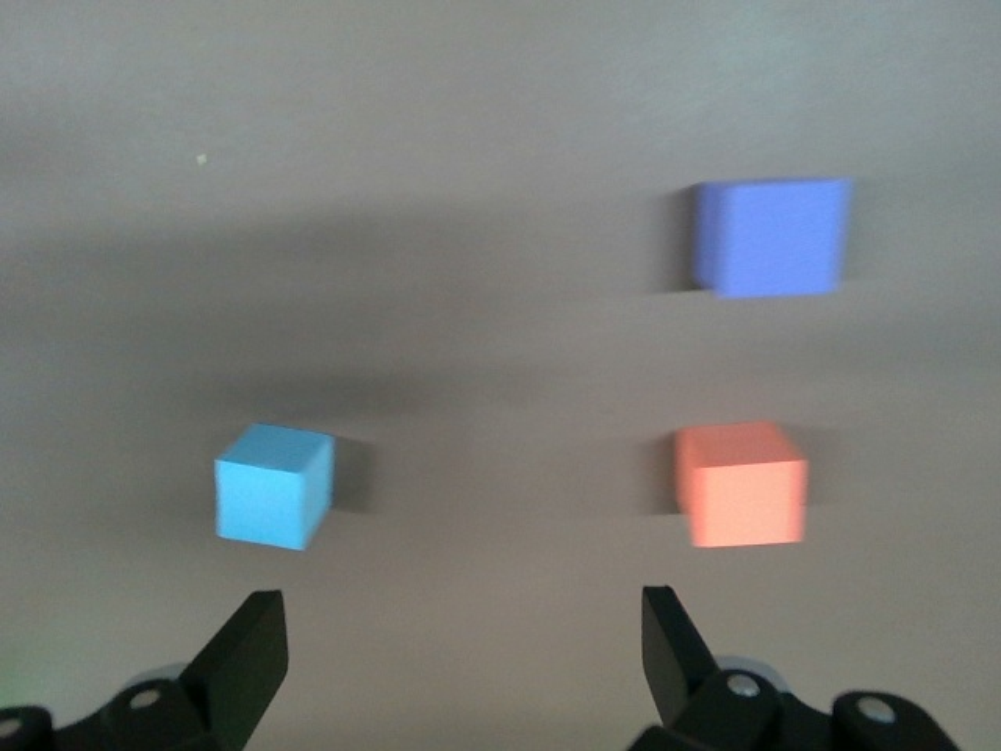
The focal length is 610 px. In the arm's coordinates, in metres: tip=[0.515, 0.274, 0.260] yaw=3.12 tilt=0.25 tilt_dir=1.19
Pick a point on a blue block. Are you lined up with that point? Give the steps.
Blue block: at (276, 487)
Where the gripper would land: (518, 331)
Gap right in the picture ≈ -0.156 m
Gap up in the picture ≈ -0.091 m
Picture right, in the arm's axes = (cos(yaw), sin(yaw)) = (cos(3.12), sin(3.12)) = (-1.000, 0.022)
Picture up, in the arm's axes = (-sin(yaw), cos(yaw)) = (-0.022, -1.000)
Move = gap right × picture right + gap up × picture up = -0.156 × (-1.000, 0.022) + (-0.091) × (-0.022, -1.000) = (0.158, 0.088) m
Target = tip + move = (0.515, 0.274) + (0.158, 0.088) = (0.673, 0.362) m
Distance to move = √(0.158² + 0.088²) = 0.181 m
Lined up (within 0.02 m)? 0.181 ≥ 0.02, so no
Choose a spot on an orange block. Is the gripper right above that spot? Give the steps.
Orange block: at (743, 484)
Where the gripper would land: (518, 331)
Gap right in the picture ≈ 0.145 m
Gap up in the picture ≈ -0.081 m
Picture right, in the arm's axes = (cos(yaw), sin(yaw)) = (cos(3.12), sin(3.12)) = (-1.000, 0.022)
Picture up, in the arm's axes = (-sin(yaw), cos(yaw)) = (-0.022, -1.000)
Move = gap right × picture right + gap up × picture up = 0.145 × (-1.000, 0.022) + (-0.081) × (-0.022, -1.000) = (-0.143, 0.084) m
Target = tip + move = (0.515, 0.274) + (-0.143, 0.084) = (0.372, 0.358) m
Distance to move = √((-0.143)² + 0.084²) = 0.166 m
Lined up (within 0.02 m)? 0.166 ≥ 0.02, so no
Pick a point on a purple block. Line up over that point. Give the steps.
Purple block: at (773, 237)
Where the gripper would land: (518, 331)
Gap right in the picture ≈ 0.141 m
Gap up in the picture ≈ 0.071 m
Picture right, in the arm's axes = (cos(yaw), sin(yaw)) = (cos(3.12), sin(3.12)) = (-1.000, 0.022)
Picture up, in the arm's axes = (-sin(yaw), cos(yaw)) = (-0.022, -1.000)
Move = gap right × picture right + gap up × picture up = 0.141 × (-1.000, 0.022) + 0.071 × (-0.022, -1.000) = (-0.143, -0.068) m
Target = tip + move = (0.515, 0.274) + (-0.143, -0.068) = (0.372, 0.206) m
Distance to move = √((-0.143)² + (-0.068)²) = 0.158 m
Lined up to begin with (within 0.02 m)? 0.158 ≥ 0.02, so no
